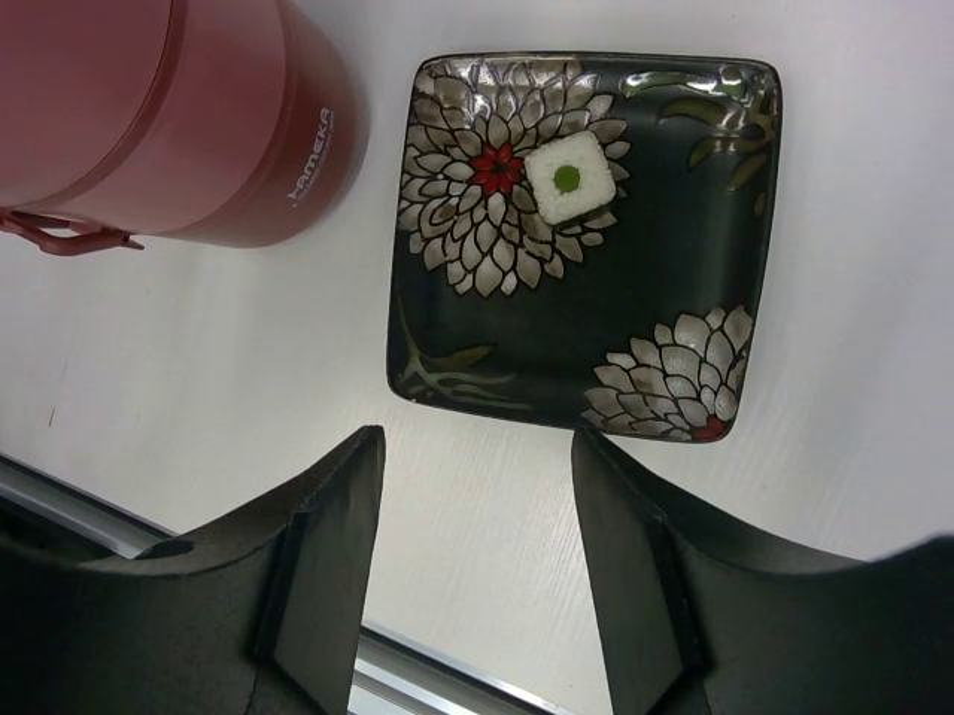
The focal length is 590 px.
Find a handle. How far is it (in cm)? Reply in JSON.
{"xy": [91, 239], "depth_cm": 26.7}
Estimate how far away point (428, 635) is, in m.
0.366
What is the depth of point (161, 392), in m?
0.394
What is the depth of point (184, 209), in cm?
25.1
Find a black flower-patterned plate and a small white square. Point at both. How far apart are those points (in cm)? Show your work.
Black flower-patterned plate: pixel (607, 321), depth ≈ 32.0 cm
Small white square: pixel (568, 172), depth ≈ 29.7 cm
Difference across the image ≈ 7.8 cm
Depth difference = 32.0 - 29.7 = 2.3 cm
Total distance = √(difference across the image² + depth difference²) = √(7.8² + 2.3²) = 8.1 cm
